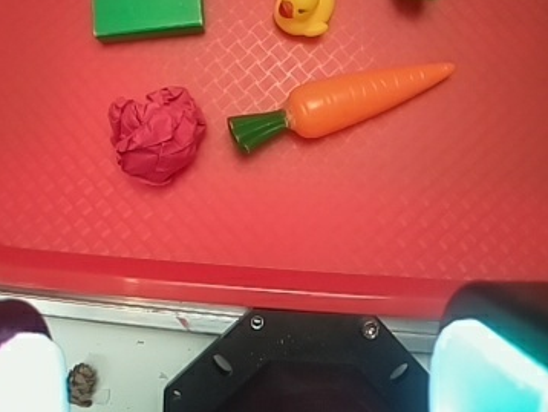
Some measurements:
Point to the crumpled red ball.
column 155, row 134
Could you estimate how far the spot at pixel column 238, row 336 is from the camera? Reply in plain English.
I'd estimate 275 mm.
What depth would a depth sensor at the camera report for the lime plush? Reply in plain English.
I'd need a view that shows the lime plush, and this one doesn't.
